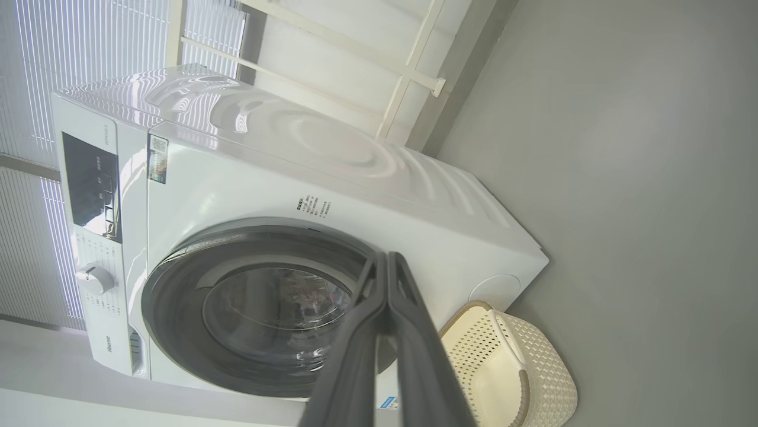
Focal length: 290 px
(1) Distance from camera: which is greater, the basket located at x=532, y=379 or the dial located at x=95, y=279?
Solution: the dial
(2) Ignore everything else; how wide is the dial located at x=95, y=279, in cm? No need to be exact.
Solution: ~6cm
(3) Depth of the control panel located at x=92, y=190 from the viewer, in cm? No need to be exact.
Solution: ~41cm
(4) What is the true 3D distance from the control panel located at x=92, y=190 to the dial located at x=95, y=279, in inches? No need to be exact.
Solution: ~6in
